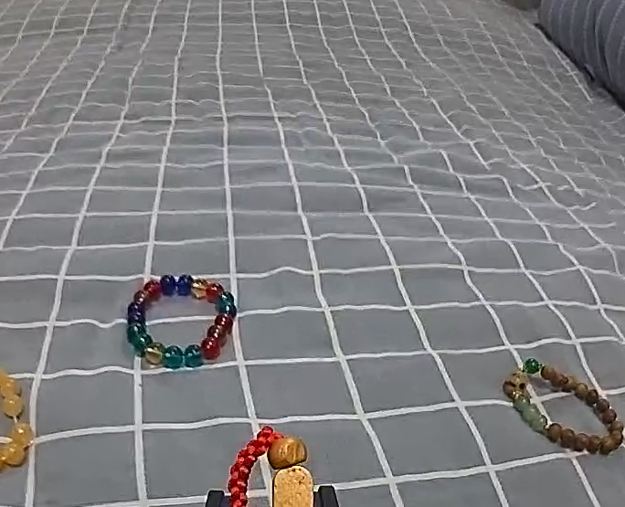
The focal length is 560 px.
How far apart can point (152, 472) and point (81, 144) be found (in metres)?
0.337

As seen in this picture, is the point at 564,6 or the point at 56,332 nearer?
the point at 56,332

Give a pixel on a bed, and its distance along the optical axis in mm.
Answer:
(273, 162), 452 mm

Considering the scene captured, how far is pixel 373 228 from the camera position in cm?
38.5

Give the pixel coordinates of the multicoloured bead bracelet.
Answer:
[182, 323]

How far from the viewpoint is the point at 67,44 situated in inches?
27.18

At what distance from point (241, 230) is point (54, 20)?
0.622 m

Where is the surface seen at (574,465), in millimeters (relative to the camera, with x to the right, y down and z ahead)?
(128, 95, 236)

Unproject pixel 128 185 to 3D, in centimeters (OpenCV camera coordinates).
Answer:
(-13.2, -5.3, 39.6)

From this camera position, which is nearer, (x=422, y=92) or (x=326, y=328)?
(x=326, y=328)

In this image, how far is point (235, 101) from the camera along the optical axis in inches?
21.86

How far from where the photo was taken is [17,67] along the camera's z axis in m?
0.622

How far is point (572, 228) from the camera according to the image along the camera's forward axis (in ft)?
1.455

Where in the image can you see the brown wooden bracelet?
[570,410]

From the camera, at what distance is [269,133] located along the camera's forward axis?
0.499 meters

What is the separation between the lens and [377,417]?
243 millimetres

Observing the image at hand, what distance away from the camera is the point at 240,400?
0.241m

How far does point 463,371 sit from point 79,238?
0.240 metres

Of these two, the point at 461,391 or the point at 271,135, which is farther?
the point at 271,135

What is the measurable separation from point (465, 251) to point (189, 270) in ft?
0.610
